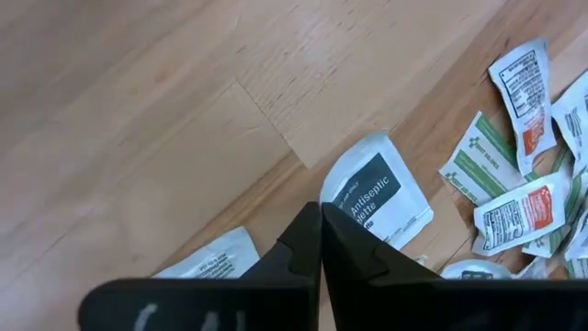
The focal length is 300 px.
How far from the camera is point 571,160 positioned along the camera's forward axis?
16.4 cm

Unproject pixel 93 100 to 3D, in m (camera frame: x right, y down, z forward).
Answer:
(-0.057, -0.019, 0.082)

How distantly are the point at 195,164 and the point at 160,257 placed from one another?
3.5 cm

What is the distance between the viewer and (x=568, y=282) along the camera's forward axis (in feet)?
0.120

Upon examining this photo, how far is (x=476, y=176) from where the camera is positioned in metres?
0.143

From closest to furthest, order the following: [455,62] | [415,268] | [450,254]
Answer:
1. [415,268]
2. [455,62]
3. [450,254]

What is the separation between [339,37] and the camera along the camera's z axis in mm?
102

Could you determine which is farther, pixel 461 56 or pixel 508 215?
pixel 508 215

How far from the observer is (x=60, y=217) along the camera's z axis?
8.7cm

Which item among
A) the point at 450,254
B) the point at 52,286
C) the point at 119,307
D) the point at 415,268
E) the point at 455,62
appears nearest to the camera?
the point at 119,307

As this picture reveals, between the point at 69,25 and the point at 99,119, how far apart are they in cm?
2.5

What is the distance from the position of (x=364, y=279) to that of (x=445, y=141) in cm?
9.5

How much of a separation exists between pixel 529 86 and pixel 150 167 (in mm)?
168

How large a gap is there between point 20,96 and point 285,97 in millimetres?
73

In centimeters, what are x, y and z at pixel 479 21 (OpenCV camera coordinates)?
(7.6, -6.0, 12.1)

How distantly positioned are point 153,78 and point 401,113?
90mm

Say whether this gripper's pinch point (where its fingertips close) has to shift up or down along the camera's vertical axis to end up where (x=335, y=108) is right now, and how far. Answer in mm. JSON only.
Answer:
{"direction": "up", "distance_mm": 41}

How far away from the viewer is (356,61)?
0.107m

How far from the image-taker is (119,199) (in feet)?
0.300

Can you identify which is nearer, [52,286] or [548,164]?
[52,286]

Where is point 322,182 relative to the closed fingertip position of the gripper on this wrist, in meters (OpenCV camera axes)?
(0.000, -0.013, 0.005)

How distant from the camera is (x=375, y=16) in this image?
4.12 inches

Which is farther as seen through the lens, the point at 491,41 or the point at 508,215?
the point at 508,215

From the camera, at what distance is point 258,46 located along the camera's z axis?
94mm

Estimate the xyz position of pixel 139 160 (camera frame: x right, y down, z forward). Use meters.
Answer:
(-0.048, -0.002, 0.090)

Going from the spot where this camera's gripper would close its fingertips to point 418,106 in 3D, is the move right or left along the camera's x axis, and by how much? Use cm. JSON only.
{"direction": "right", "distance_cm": 4.0}

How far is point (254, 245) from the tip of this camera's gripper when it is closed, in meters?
0.027
